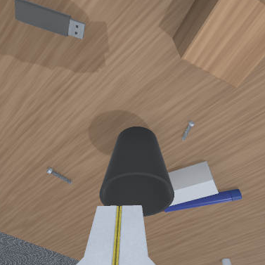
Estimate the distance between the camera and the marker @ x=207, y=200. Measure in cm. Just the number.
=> 31.1
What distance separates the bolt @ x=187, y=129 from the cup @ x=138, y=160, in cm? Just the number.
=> 7.9
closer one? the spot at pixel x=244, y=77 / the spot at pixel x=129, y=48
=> spot at pixel x=244, y=77
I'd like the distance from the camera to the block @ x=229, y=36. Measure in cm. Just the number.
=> 13.6
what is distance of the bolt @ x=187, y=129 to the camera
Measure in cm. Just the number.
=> 24.1
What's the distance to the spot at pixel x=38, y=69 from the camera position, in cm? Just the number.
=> 20.5
